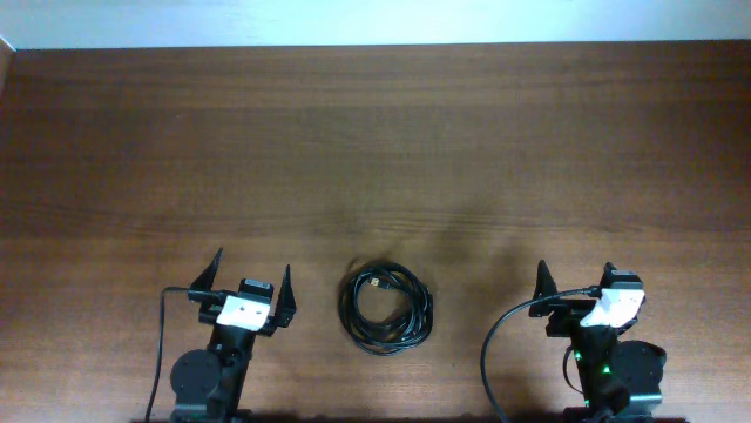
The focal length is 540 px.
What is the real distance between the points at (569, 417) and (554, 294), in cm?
16.6
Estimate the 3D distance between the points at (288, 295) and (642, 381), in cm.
44.0
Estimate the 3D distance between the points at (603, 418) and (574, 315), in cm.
12.6
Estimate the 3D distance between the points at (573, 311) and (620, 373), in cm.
11.7
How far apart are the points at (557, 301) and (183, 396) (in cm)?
46.8
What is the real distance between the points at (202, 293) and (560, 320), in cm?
46.3
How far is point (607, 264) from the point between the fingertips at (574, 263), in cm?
4.7
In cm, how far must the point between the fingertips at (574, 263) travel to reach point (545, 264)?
5.2
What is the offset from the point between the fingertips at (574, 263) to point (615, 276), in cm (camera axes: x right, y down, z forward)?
4.9, 1.6, -2.2
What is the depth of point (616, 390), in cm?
59.9
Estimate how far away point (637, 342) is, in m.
0.60
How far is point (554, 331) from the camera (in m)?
0.72
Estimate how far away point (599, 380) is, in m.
0.62
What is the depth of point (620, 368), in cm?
58.4
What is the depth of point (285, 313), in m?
0.73
